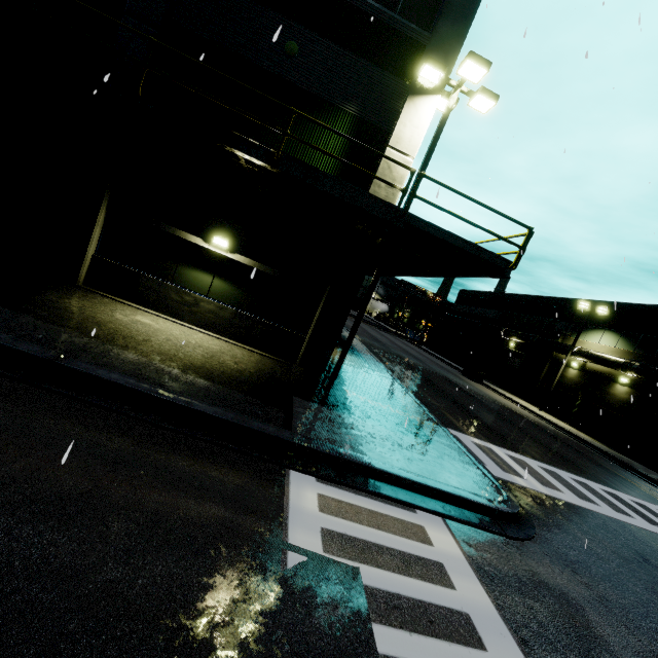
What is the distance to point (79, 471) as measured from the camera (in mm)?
3693

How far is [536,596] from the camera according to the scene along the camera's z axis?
4.79 meters

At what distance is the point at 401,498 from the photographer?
578 cm

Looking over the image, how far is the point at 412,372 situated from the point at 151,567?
2027 cm

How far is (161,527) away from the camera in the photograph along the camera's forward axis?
11.2 ft

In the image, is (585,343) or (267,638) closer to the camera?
(267,638)

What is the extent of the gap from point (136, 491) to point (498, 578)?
5141mm

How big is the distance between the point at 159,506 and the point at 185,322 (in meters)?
7.75

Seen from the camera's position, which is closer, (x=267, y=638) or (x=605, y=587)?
(x=267, y=638)

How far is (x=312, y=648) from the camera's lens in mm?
2889

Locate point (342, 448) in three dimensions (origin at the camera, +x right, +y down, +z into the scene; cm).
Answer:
(26, 226, 620)

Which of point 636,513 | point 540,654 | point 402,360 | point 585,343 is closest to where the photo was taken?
point 540,654

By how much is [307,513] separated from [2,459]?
3520mm

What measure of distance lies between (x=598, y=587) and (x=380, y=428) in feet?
15.3

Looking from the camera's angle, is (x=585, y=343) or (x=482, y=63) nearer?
(x=482, y=63)

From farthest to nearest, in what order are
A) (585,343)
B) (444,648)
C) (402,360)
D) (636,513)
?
(585,343), (402,360), (636,513), (444,648)

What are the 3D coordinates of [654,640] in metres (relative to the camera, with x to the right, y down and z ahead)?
(4.87, 4.65, 4.92)

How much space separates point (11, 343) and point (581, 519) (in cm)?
1278

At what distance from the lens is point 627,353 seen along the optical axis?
25.3 meters

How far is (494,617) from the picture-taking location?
4.08 metres

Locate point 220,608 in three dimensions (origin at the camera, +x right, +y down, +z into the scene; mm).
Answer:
(-957, 2462, 2902)

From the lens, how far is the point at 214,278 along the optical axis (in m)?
10.6

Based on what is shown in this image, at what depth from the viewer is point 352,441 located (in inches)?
266
